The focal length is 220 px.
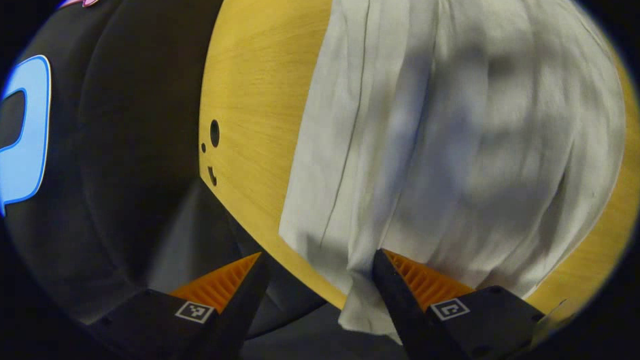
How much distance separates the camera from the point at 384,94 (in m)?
0.115

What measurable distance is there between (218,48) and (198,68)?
9.8 centimetres

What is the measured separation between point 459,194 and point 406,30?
0.357 feet

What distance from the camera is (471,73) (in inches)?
3.02

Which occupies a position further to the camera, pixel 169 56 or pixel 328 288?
pixel 169 56

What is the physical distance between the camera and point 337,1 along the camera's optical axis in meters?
0.120

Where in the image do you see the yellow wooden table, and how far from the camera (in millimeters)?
(251, 86), 243 millimeters

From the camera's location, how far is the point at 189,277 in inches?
16.60

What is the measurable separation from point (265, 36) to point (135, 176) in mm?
406

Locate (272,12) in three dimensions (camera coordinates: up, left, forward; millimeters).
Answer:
(238, 61, 192)

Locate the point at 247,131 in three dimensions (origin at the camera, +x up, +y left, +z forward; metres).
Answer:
(0.070, 0.095, 0.266)

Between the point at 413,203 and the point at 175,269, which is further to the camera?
the point at 175,269

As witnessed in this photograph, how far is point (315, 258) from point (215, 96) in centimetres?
36.3

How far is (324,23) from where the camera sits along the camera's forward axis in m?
0.142

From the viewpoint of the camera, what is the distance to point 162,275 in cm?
38.6

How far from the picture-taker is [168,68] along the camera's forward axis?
0.320 m

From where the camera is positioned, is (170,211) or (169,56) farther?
(170,211)

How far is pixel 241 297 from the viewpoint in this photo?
0.085 m
